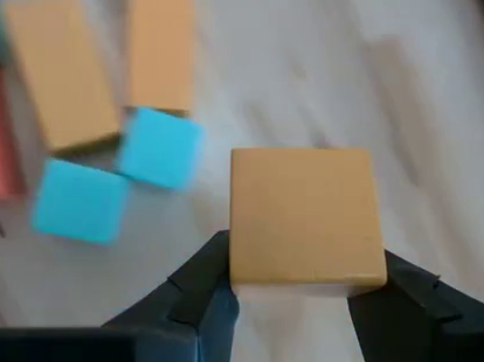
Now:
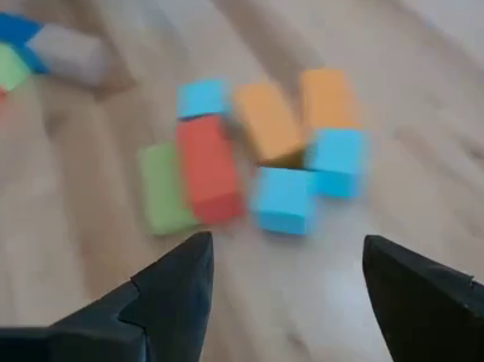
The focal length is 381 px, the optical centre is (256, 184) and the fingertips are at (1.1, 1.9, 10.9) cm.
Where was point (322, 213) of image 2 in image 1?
[134, 208]
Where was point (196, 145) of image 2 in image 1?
out of view
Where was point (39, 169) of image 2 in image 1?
out of view
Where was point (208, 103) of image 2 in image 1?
out of view
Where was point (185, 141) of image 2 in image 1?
out of view
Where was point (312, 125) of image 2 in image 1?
[132, 88]
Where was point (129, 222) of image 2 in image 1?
out of view
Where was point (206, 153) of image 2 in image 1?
out of view
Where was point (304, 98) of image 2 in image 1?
[129, 23]
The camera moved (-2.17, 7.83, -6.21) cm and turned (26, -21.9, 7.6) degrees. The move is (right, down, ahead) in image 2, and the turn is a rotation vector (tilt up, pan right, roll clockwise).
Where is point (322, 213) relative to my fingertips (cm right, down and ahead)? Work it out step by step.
Match in image 1: (134, 208)
Lens distortion: small
With the camera's turn undone = (134, 208) rotated by (-26, 21.9, -7.6) degrees = (296, 405)
Parallax in y = 405 - 213 = 192 px
Pixels from centre = 405 - 184 = 221 px
Depth = (focal length * move down - pixels from centre * move ahead) / parallax = (381 * 7.83 - 221 * (-6.21)) / 192 = (2983.23 - (-1372.41)) / 192 = 4355.64 / 192 = 22.7 cm
Right of the camera = (x - centre x) * depth / focal length = (322 - 256) * 22.7 / 381 = 3.9 cm
Down from the camera = (y - centre y) * depth / focal length = (213 - 184) * 22.7 / 381 = 1.7 cm
Offset = (right, down, depth) - fingertips = (3.9, 1.7, 22.7) - (1.1, 1.9, 10.9) = (2.8, -0.2, 11.8) cm
Would closing now pinch that exact spot? no
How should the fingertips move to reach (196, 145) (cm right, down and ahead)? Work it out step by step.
Match in image 1: out of view, so can't triangulate
Estimated depth ≈ 23.2 cm
Right of the camera = (x - centre x) * depth / focal length = (196 - 256) * 23.2 / 381 = -3.7 cm
Down from the camera = (y - centre y) * depth / focal length = (145 - 184) * 23.2 / 381 = -2.4 cm
Offset = (right, down, depth) - fingertips = (-3.7, -2.4, 23.2) - (1.1, 1.9, 10.9) = (-4.8, -4.3, 12.3) cm
Would closing now pinch that exact spot? no
